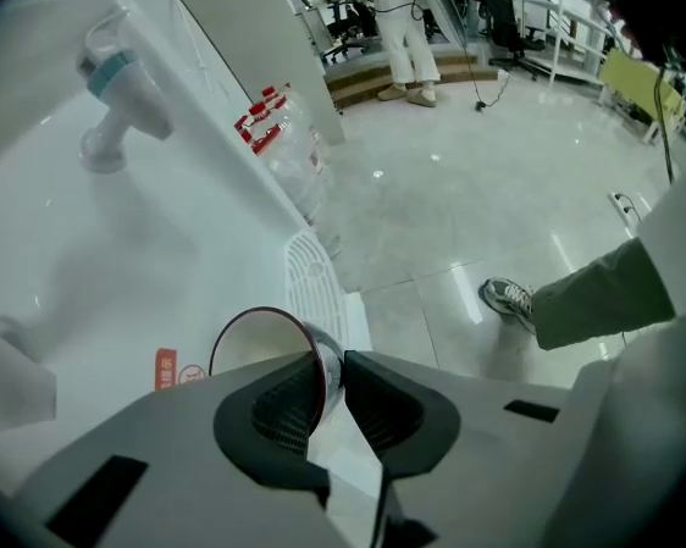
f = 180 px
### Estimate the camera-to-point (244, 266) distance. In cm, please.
Roughly 17.7 cm.

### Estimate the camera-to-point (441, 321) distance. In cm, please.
Roughly 56.4 cm.

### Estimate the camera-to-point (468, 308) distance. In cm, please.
Roughly 55.3 cm.

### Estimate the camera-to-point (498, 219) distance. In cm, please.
Roughly 62.5 cm.

